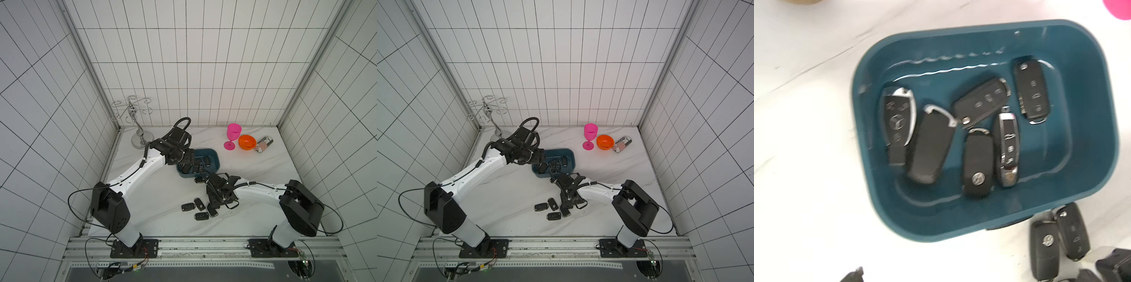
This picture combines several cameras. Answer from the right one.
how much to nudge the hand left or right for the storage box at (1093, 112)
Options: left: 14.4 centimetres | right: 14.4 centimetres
right: 14.4 centimetres
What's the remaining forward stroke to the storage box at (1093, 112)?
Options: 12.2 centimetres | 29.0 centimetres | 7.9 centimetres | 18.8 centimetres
18.8 centimetres
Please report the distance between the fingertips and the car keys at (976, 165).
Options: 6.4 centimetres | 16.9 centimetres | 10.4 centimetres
16.9 centimetres
